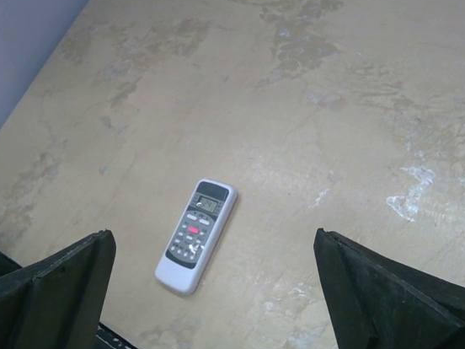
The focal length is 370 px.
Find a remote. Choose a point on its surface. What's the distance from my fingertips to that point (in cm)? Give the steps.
Where the fingertips would meet: pixel (214, 232), depth ≈ 14.8 cm
Remote: pixel (205, 213), depth ≈ 43.2 cm
Ahead = object depth - fingertip depth = 43.2 - 14.8 = 28.4 cm
Right of the fingertips ≈ -1.4 cm
Down from the fingertips ≈ 2.8 cm
Total distance = sqrt(ahead^2 + right^2 + down^2) = sqrt(28.4^2 + (-1.4)^2 + 2.8^2) = 28.6 cm
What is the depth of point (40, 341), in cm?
8.6
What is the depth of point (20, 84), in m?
0.785
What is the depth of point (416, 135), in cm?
38.8
